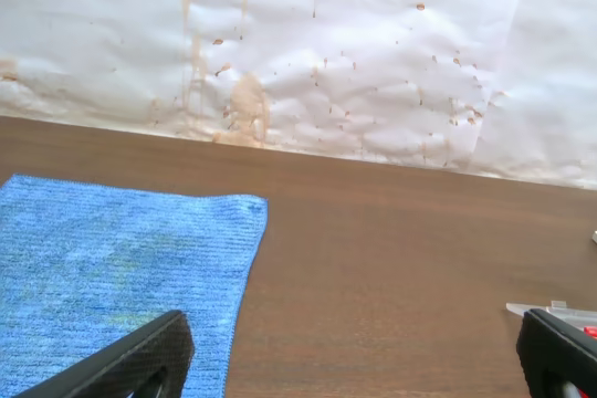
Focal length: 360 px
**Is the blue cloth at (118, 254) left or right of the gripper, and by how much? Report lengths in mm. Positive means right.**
-225

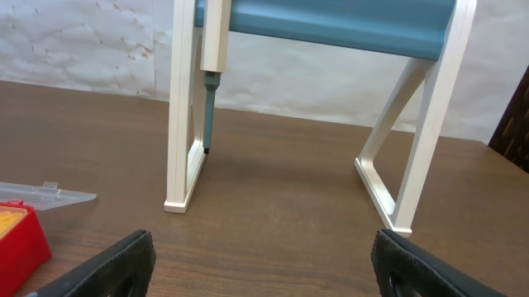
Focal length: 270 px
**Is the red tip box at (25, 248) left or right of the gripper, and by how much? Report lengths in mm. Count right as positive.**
-206

